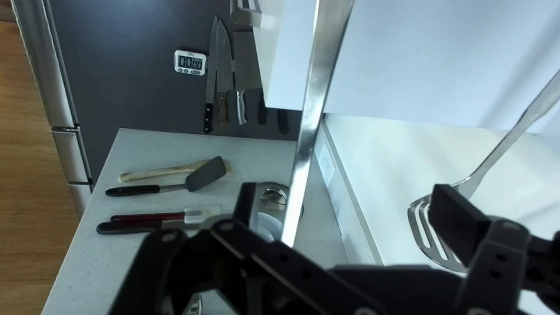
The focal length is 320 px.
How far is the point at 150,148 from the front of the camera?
38.40 inches

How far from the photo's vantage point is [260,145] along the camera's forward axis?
3.569 ft

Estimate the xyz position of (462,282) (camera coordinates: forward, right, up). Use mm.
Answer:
(80, 45, -31)

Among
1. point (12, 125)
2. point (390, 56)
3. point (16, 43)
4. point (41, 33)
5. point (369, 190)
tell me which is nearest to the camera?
point (390, 56)

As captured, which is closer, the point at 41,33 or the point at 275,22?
the point at 275,22

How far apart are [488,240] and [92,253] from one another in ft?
2.542

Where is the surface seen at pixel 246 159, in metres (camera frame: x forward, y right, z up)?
(1.015, -0.115, -0.004)

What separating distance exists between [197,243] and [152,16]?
890mm

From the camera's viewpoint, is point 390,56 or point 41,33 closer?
point 390,56

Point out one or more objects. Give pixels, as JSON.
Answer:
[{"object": "silver utensil", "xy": [312, 114]}]

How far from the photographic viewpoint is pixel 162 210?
80.5 cm

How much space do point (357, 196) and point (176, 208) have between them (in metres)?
0.461

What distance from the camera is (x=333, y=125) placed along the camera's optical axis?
40.17 inches

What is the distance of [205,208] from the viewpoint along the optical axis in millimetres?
823

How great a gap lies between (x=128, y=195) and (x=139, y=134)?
0.883 ft

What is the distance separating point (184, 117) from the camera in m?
1.033

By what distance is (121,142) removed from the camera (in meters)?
0.969

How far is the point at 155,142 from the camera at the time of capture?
0.997m
